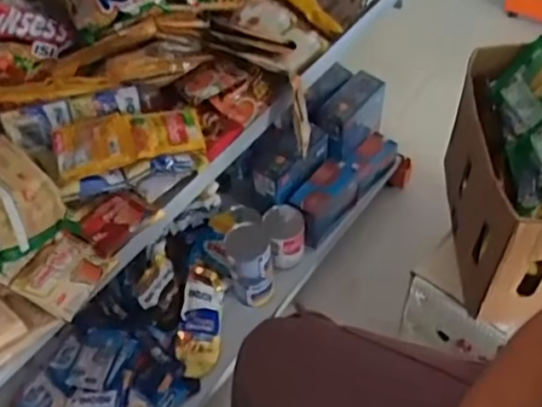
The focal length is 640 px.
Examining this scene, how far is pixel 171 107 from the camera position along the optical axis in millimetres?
825

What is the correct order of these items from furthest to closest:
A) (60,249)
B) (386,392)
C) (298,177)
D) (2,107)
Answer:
(298,177)
(2,107)
(60,249)
(386,392)

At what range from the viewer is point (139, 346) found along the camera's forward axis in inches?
41.04

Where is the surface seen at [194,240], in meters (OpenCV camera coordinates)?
(-0.132, 0.063, 1.115)

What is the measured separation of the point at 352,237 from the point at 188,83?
2.445ft

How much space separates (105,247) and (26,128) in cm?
18.6

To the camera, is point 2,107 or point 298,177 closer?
point 2,107

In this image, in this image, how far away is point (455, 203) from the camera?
2.861 feet

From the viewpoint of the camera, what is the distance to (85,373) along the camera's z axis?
1002 mm

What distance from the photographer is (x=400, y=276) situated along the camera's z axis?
1.509 m

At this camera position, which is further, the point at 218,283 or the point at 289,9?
the point at 218,283

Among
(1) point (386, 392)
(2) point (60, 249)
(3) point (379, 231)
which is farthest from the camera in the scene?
(3) point (379, 231)

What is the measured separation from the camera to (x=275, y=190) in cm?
112.9

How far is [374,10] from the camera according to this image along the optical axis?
1009mm

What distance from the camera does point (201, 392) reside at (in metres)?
1.053

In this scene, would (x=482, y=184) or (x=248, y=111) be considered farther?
(x=248, y=111)

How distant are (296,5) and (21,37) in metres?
0.408

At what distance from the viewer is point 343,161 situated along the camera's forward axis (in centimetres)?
119.5

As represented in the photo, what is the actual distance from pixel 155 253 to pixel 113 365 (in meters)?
0.184

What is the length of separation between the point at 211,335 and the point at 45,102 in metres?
0.498

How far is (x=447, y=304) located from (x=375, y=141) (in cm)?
49.4

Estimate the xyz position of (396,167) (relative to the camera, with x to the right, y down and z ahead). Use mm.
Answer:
(258, -74, 1324)

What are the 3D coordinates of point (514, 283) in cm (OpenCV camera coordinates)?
(27.8, 9.1, 74.3)
